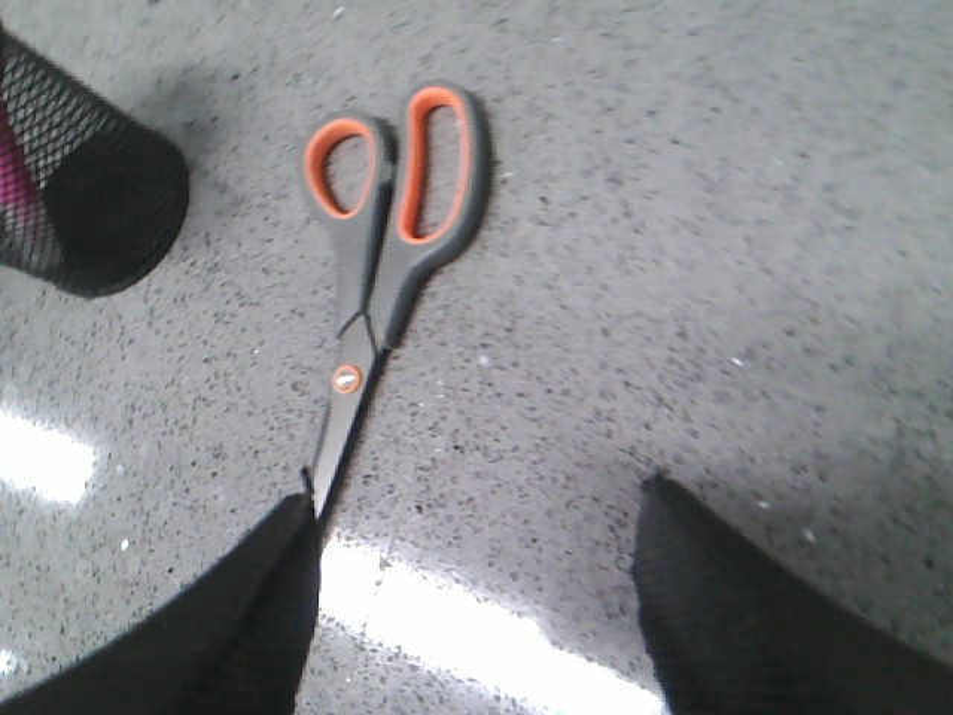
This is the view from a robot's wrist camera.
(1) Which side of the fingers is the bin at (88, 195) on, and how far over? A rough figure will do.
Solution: left by 158 millimetres
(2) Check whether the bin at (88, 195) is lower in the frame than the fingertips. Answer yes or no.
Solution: no
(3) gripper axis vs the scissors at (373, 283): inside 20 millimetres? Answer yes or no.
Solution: no
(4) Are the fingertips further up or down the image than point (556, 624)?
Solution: up
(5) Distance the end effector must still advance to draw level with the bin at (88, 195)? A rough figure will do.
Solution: 205 millimetres
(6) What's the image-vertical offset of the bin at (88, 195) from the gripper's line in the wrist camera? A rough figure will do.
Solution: up by 21 millimetres
